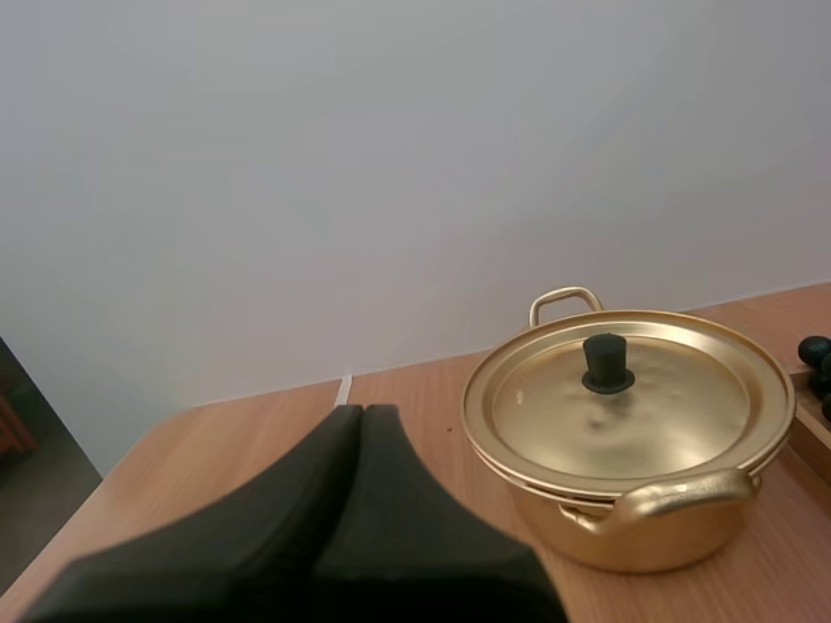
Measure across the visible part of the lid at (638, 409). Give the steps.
True span ≈ 16.8 cm
Edges: (478, 368), (779, 445)
Span in the image = √((779 - 478)² + (445 - 368)²) = 311 px
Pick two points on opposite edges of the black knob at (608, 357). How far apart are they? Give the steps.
True span ≈ 3.2 cm
Edges: (608, 334), (608, 393)
Span in the image = 393 - 334 = 59 px
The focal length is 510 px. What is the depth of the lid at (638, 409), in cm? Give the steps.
Depth = focal length · true span / span in the image = 510 · 16.8 / 311 = 27.5 cm
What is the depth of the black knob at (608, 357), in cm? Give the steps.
Depth = focal length · true span / span in the image = 510 · 3.2 / 59 = 27.7 cm
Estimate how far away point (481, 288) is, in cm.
48.5
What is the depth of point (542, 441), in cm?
26.0
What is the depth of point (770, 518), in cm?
26.8
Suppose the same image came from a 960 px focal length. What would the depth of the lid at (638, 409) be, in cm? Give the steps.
Depth = focal length · true span / span in the image = 960 · 16.8 / 311 = 51.9 cm
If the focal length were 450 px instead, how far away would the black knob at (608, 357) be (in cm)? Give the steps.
Depth = focal length · true span / span in the image = 450 · 3.2 / 59 = 24.4 cm
